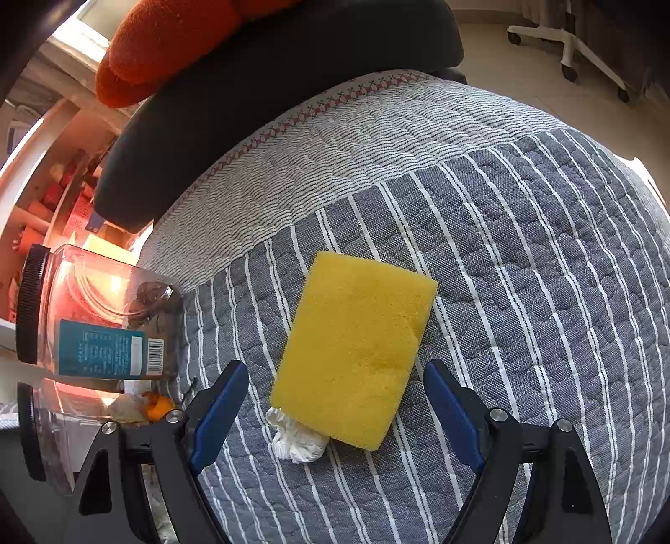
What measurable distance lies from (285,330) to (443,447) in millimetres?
102

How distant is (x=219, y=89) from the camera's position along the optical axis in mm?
178

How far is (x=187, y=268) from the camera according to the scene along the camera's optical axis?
18.6cm

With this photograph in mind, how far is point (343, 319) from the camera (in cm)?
10.9

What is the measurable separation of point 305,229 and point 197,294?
0.097 m

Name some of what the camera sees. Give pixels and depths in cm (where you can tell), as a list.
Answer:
- orange plush (168, 46)
- yellow sponge (356, 347): 10.5 cm
- quilt (524, 272): 9.9 cm
- small crumpled white tissue (297, 440): 11.3 cm
- black cushion (272, 92): 19.2 cm

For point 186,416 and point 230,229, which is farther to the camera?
point 230,229

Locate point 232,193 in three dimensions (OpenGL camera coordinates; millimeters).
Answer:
(-82, 79, -184)

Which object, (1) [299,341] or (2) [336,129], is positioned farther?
(2) [336,129]

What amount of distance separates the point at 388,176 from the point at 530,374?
127mm

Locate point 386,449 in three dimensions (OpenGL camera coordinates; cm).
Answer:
(2.4, -7.5, -10.5)

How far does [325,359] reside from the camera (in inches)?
4.25

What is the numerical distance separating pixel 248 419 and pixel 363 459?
0.075 metres

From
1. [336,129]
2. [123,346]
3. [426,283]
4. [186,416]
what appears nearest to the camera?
[186,416]

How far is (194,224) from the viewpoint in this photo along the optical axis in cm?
19.4

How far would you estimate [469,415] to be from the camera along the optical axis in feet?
0.230

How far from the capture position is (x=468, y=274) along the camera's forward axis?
10.9 cm

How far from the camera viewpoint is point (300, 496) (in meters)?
0.114
